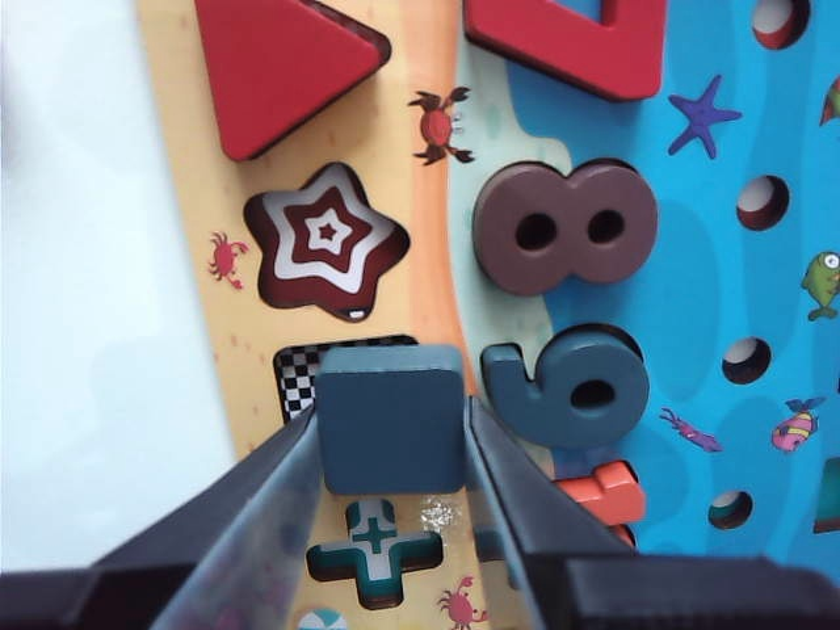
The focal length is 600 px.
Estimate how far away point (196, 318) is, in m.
0.139
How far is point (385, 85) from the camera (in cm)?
12.1
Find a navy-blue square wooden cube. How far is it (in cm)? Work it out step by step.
Position in the image: (389, 407)
Edge pixels: (389, 347), (392, 493)
Apparent span = √((392 - 389)² + (493 - 347)²) = 146 px
Physical span ≈ 3.0 cm
Distance = focal length × physical span / apparent span = 600 × 3.0 / 146 = 12.3 cm
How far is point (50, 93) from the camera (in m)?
0.116
